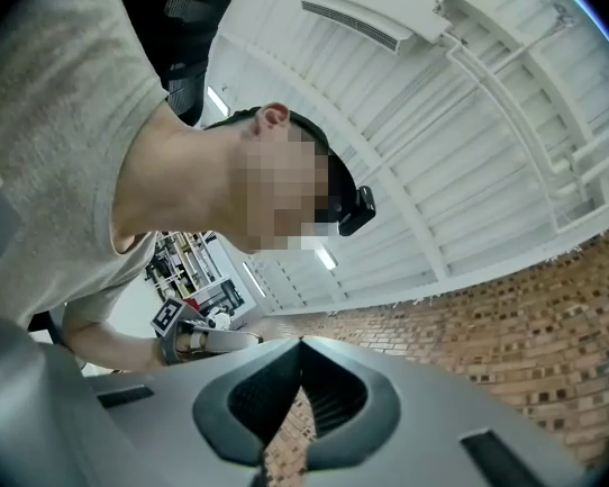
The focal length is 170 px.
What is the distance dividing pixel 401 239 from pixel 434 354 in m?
1.305

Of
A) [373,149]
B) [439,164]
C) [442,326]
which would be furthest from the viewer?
[373,149]

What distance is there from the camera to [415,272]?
1809 millimetres

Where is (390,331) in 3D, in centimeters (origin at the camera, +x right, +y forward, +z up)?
(74.2, 126.0, -73.9)

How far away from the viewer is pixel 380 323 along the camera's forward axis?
1468mm

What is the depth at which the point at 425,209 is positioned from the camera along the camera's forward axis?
4.938 feet

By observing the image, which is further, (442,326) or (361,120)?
(361,120)

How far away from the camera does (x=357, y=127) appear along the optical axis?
5.385ft

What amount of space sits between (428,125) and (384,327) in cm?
187.0

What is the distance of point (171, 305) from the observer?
0.723 feet

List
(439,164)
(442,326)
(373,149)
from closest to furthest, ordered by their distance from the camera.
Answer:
1. (442,326)
2. (439,164)
3. (373,149)

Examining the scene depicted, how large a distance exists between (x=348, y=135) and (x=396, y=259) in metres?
1.508

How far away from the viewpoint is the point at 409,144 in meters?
1.370

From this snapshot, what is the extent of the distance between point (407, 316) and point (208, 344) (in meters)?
1.598

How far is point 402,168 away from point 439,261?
3.287 ft

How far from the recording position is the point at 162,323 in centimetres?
19.5

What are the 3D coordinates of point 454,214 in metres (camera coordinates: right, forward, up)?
(1.414, 1.307, 0.294)

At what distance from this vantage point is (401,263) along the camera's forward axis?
1903 mm

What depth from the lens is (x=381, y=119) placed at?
1440 millimetres

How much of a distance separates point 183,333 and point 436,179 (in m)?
1.950

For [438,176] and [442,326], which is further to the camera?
[438,176]

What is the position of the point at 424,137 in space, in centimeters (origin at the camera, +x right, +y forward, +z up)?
(109.6, 125.1, 98.0)
